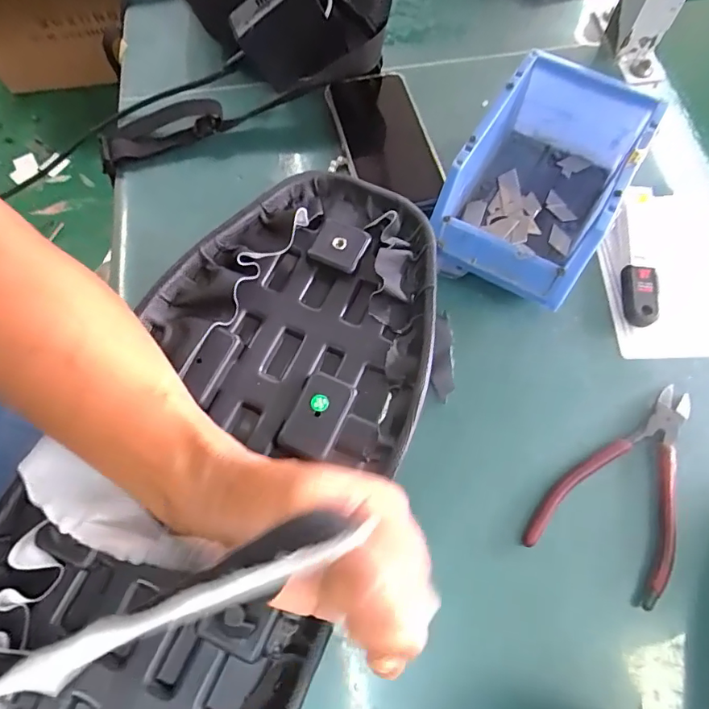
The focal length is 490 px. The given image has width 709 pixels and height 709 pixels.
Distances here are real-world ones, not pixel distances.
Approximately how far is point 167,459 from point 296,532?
0.08 m

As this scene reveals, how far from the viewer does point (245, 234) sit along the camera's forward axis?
0.34m

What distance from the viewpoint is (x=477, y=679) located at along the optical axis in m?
0.33

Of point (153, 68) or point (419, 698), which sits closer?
point (419, 698)

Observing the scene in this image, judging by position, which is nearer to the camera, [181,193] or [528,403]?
[528,403]

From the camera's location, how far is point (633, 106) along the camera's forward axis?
0.40 meters

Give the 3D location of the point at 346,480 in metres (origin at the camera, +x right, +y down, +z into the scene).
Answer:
(-0.003, 0.051, 0.199)

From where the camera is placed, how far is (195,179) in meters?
0.48

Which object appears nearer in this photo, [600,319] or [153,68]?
[600,319]

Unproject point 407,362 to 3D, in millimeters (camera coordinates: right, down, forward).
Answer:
(33, 5, 303)

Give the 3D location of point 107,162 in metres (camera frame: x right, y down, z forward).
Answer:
(-0.226, -0.176, 0.450)

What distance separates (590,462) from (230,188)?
1.304ft

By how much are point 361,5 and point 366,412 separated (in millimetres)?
381

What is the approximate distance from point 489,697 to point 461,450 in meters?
0.16

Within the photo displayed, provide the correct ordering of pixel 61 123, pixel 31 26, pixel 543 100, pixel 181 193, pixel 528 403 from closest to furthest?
pixel 528 403, pixel 543 100, pixel 181 193, pixel 31 26, pixel 61 123

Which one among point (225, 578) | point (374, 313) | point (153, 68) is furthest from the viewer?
point (153, 68)

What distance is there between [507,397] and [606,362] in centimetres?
8.9

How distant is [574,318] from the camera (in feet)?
1.30

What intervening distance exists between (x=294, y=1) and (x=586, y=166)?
30.2 cm

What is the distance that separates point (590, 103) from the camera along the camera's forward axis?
16.50 inches

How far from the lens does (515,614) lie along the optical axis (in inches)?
13.17

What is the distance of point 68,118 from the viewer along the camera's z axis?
168.6 cm

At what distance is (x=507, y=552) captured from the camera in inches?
13.47
